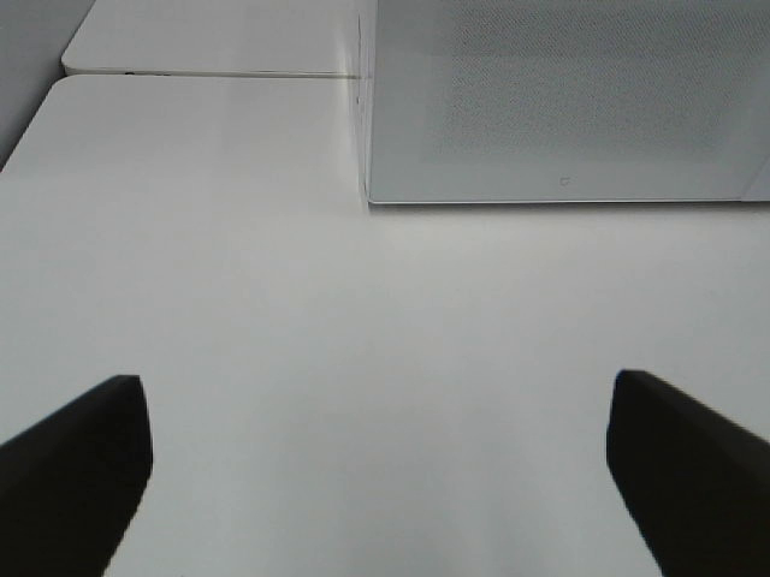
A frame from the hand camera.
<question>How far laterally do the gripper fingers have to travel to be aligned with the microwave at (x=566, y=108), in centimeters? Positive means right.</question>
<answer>13.5</answer>
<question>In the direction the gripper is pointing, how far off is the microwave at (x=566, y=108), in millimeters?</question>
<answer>333</answer>
